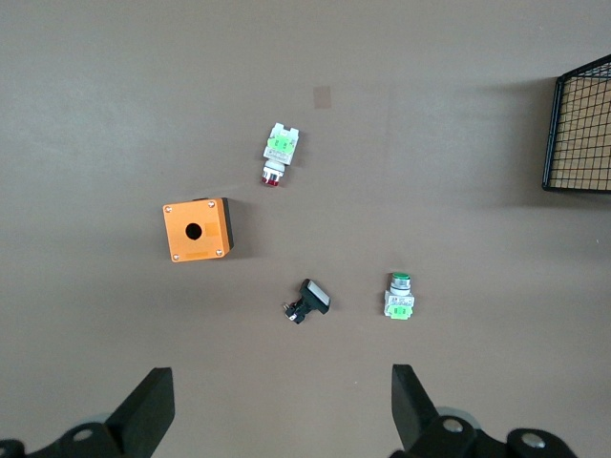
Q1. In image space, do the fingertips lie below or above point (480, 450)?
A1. above

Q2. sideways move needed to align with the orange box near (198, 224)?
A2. left 137mm

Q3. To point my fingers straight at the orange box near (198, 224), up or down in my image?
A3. up

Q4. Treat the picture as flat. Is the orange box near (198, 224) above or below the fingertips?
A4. above

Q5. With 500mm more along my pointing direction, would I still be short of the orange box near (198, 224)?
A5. no

